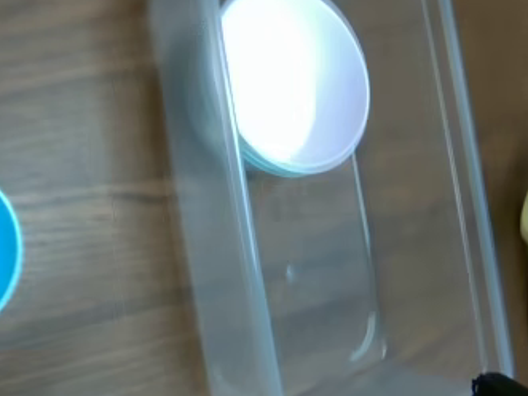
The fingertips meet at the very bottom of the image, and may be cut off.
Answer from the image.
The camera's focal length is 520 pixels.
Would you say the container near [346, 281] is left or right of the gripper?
right
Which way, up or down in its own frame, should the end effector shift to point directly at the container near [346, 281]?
down
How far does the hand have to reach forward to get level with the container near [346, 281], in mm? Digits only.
267
